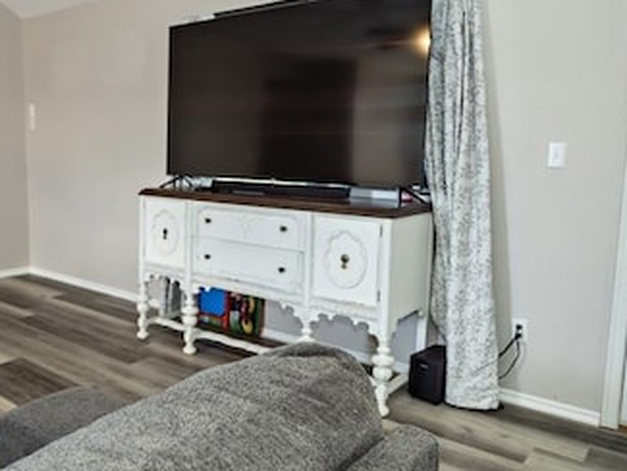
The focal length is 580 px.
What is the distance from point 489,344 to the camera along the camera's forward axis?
2884 mm

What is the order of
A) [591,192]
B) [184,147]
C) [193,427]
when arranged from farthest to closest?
1. [184,147]
2. [591,192]
3. [193,427]

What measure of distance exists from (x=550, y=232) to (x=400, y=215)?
2.25 feet

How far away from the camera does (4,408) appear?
246 cm

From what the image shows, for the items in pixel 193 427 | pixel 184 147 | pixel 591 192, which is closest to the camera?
pixel 193 427

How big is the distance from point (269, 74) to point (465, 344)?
1.71m

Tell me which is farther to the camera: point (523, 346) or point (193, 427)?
point (523, 346)

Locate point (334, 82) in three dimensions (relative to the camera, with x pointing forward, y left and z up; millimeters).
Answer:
(3049, -90, 789)

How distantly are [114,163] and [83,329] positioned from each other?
4.39ft

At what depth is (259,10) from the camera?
3.28m

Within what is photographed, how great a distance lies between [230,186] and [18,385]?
1.61 m

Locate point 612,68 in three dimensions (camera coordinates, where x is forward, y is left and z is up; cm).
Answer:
(268, -119, 69)

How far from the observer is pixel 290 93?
3.18m

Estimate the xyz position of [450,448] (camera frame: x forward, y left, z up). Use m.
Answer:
(2.55, -0.53, -0.86)

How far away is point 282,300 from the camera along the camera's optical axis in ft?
9.83

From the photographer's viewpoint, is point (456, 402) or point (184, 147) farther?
point (184, 147)

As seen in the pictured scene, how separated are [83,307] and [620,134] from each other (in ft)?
11.0

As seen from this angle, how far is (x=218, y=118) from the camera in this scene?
3447 mm

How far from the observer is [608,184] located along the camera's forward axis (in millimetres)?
2745

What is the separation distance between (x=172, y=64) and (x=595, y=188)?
2392 millimetres

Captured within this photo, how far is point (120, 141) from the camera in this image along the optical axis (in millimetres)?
4205

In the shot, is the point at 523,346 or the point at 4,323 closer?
the point at 523,346

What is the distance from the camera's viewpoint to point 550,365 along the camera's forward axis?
9.62 feet
